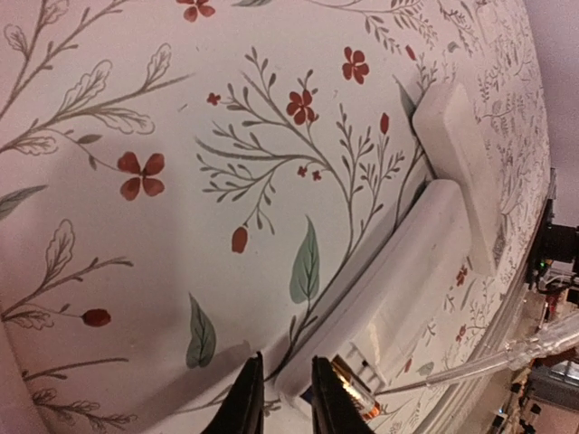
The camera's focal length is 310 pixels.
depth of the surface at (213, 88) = 8 cm
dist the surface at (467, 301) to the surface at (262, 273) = 20 cm
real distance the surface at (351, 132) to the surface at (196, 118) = 6 cm
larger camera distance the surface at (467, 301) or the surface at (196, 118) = The surface at (467, 301)
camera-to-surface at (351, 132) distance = 12 cm
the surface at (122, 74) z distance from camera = 7 cm
